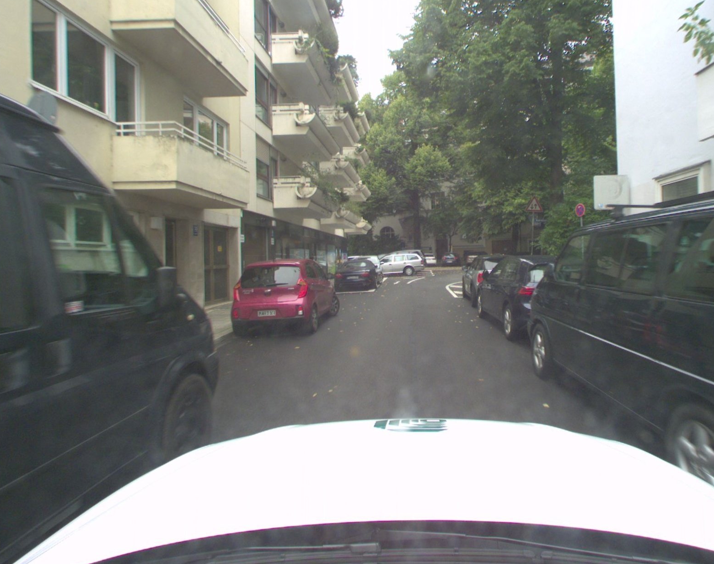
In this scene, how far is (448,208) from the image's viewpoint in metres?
53.2

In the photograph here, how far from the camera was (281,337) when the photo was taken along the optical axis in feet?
28.1

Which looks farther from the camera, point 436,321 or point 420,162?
point 420,162

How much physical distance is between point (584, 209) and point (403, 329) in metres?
8.89

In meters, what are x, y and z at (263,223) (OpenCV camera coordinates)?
(-3.31, -2.06, 16.19)

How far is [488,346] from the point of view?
700 cm

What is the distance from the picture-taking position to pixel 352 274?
1836 cm

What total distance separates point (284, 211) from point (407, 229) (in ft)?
132

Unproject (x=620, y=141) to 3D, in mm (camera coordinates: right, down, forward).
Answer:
(6769, -3568, 10560)

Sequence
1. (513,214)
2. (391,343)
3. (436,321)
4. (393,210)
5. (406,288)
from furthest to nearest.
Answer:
(393,210) > (513,214) > (406,288) > (436,321) > (391,343)

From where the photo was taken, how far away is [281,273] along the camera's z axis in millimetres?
8695

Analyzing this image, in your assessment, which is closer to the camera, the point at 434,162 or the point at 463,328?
the point at 463,328

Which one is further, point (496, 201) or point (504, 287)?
point (496, 201)

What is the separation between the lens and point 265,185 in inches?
695

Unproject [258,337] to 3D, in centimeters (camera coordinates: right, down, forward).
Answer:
(-180, 101, 858)

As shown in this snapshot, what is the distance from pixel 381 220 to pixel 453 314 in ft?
165

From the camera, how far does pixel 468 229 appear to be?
137 feet

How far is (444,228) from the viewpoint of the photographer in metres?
45.0

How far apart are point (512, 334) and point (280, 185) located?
12.2 metres

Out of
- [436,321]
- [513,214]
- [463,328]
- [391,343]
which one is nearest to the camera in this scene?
[391,343]

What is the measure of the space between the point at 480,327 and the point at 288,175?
13.3 metres

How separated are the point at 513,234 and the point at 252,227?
33.7 meters

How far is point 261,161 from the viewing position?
16587 mm
